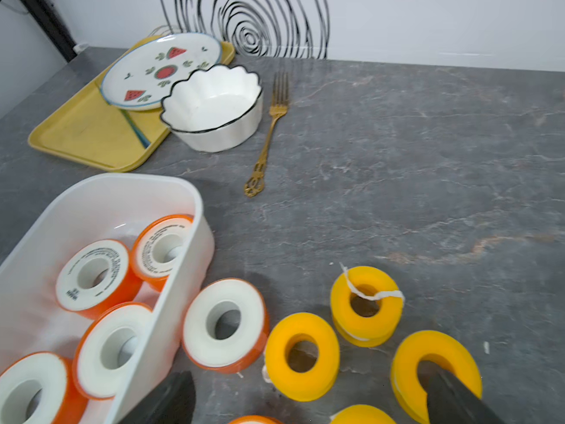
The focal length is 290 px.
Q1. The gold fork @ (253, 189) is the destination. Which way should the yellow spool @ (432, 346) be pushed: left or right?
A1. left

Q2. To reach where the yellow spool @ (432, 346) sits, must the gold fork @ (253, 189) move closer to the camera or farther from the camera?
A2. closer

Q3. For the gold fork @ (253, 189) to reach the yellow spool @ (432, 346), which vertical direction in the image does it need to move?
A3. down

